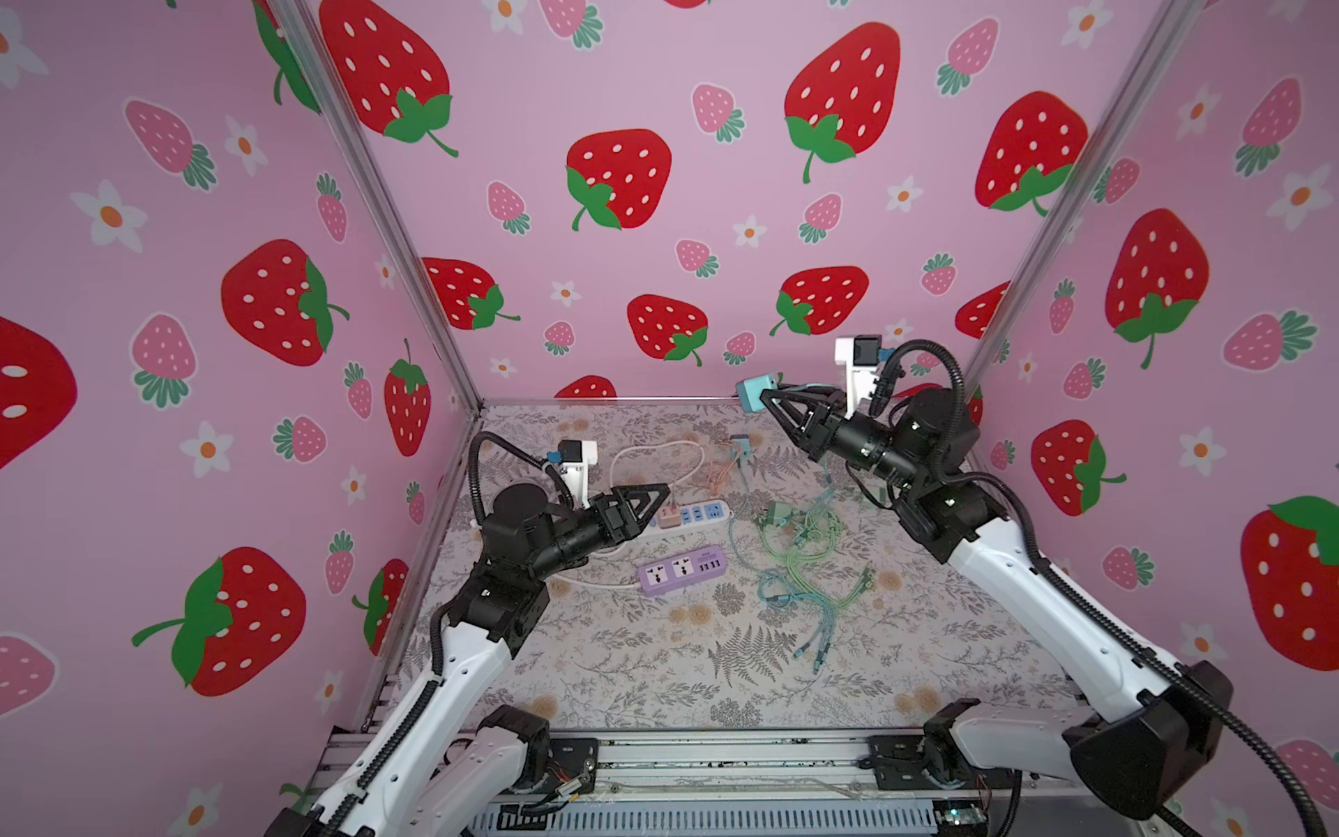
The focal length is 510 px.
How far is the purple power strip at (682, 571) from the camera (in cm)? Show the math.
True span ≈ 16.6 cm
Edge pixels: (638, 583), (726, 559)
Span in the image = √((726 − 638)² + (583 − 559)²) = 91 px
Distance from the camera = focal length × true span ÷ span in the image = 510 × 16.6 ÷ 91 = 93.0 cm
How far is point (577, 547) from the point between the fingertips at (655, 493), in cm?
13.6
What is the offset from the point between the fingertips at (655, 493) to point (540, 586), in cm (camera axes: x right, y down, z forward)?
-11.7, 9.1, -14.0
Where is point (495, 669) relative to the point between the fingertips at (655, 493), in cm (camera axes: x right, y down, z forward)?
-14.9, 16.2, -18.6
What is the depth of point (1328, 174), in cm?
54.0
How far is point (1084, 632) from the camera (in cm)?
43.5
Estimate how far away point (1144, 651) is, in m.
0.422
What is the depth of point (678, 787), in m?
0.743
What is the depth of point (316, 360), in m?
0.757
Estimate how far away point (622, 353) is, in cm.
116.9
